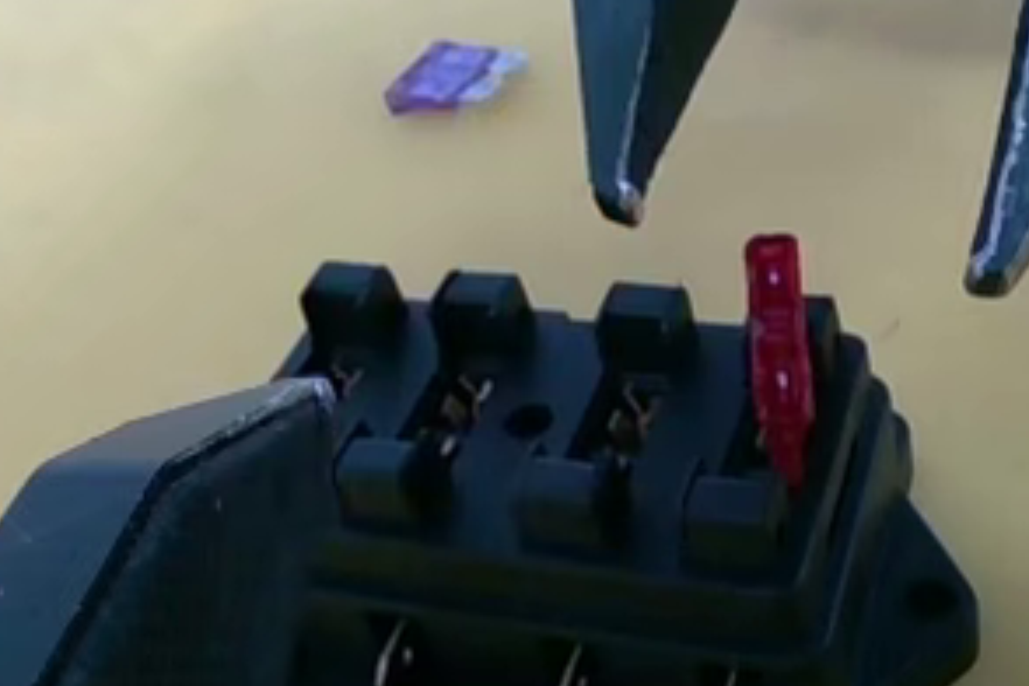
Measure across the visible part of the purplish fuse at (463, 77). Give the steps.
Physical span ≈ 2.1 cm
Endpoints: (400, 77), (516, 77)
Span in the image = 516 - 400 = 116 px
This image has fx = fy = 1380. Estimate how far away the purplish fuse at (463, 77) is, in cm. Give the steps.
Depth = focal length · physical span / span in the image = 1380 · 2.1 / 116 = 25.0 cm
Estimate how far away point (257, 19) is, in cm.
27.5
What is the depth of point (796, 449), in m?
0.125
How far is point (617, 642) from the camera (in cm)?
12.6
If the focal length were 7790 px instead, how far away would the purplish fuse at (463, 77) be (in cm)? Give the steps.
Depth = focal length · physical span / span in the image = 7790 · 2.1 / 116 = 141.0 cm
